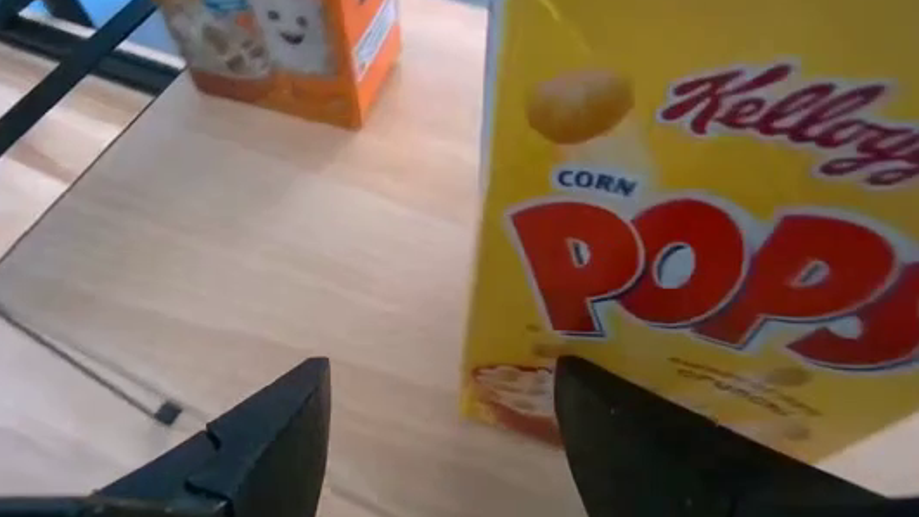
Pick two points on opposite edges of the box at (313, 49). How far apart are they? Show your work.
Real size ≈ 7.9 cm
Opposite edges: (180, 49), (398, 49)
Size in the image = 398 − 180 = 218 px
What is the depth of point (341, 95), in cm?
19.2
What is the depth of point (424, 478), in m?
0.145
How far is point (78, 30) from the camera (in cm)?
46.9
